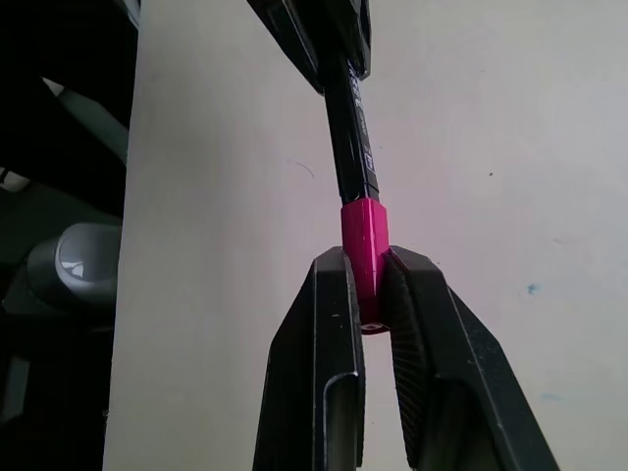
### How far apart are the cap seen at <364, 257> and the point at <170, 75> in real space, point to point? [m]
Around 0.224 m.

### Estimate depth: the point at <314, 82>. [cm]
Around 11.4 cm.

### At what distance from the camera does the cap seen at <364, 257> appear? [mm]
Around 92 mm.

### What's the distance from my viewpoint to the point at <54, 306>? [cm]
Around 31.9 cm.

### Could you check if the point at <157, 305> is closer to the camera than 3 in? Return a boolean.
False

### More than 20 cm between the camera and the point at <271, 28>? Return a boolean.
False

